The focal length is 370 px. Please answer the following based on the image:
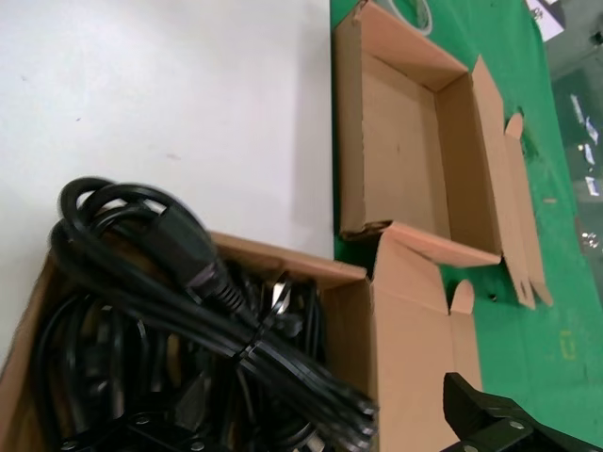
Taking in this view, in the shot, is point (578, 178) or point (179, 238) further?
point (578, 178)

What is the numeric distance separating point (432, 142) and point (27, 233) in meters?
0.418

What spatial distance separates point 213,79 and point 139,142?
8.5cm

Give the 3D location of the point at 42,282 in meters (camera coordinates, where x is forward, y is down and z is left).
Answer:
(0.157, 0.023, 0.112)

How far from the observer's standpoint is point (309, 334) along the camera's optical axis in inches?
9.12

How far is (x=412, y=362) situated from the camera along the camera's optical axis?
1.008 ft

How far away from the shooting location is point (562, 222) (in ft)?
2.073

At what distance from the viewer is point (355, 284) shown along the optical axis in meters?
0.265

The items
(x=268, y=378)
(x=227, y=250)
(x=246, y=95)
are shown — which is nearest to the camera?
(x=268, y=378)

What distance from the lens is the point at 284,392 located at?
0.176m

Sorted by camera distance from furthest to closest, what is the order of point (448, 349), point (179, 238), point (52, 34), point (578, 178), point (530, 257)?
point (578, 178) → point (530, 257) → point (448, 349) → point (52, 34) → point (179, 238)

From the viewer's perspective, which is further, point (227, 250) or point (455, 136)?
point (455, 136)

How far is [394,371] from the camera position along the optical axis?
0.939ft

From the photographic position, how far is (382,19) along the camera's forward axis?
38.0 cm

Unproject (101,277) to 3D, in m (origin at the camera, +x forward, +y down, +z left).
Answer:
(0.152, 0.020, 0.084)

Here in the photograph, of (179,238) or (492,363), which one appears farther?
(492,363)

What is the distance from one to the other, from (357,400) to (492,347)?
31.0 cm

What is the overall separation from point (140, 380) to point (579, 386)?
606 mm

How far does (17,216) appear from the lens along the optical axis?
0.195 m

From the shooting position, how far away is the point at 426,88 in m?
0.479

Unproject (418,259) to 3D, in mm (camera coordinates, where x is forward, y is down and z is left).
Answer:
(340, 29, -106)

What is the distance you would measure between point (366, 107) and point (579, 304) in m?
0.495

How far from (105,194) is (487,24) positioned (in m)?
0.744
